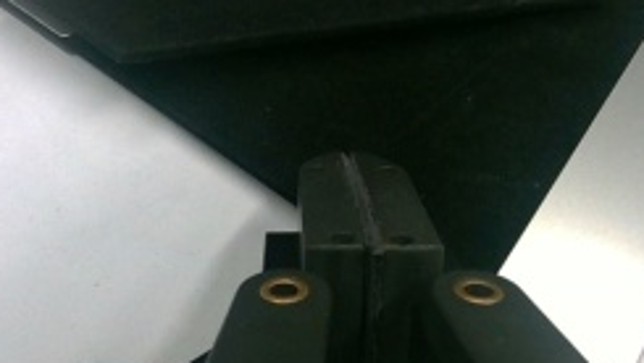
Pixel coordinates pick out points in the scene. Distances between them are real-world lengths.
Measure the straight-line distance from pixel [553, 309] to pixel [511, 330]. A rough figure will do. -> Roughly 2 inches.
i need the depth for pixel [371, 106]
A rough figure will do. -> Roughly 5 inches.
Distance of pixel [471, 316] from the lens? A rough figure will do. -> Roughly 3 inches.
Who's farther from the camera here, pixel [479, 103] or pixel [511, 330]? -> Pixel [479, 103].
